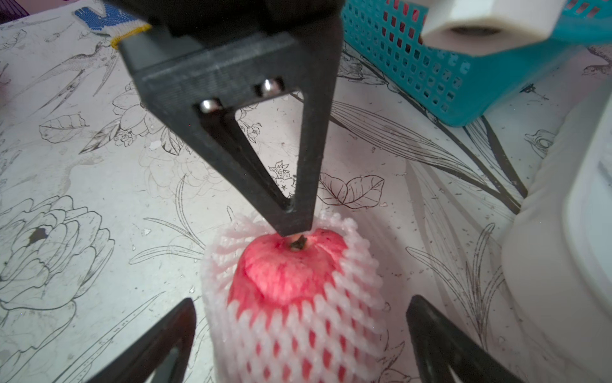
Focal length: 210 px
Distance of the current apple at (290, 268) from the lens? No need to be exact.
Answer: 10 centimeters
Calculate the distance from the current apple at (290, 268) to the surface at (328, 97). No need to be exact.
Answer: 7 centimeters
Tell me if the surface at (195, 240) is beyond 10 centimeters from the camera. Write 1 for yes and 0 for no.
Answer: 1
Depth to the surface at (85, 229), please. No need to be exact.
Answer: 18 centimeters
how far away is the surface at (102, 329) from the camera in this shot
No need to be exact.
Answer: 15 centimeters
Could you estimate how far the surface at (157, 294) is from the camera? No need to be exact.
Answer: 15 centimeters
